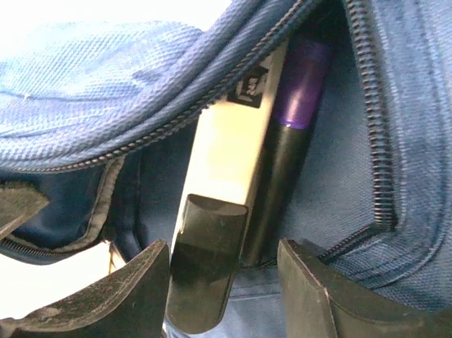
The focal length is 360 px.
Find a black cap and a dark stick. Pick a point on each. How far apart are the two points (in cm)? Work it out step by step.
Black cap: pixel (205, 261), depth ≈ 13.2 cm
Dark stick: pixel (283, 162), depth ≈ 13.3 cm
Difference in the image plane ≈ 4.7 cm
Depth difference = 13.3 - 13.2 = 0.1 cm
Distance = √(difference in the image plane² + depth difference²) = √(4.7² + 0.1²) = 4.7 cm
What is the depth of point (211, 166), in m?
0.126
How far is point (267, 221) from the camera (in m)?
0.145
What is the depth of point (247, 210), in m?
0.130
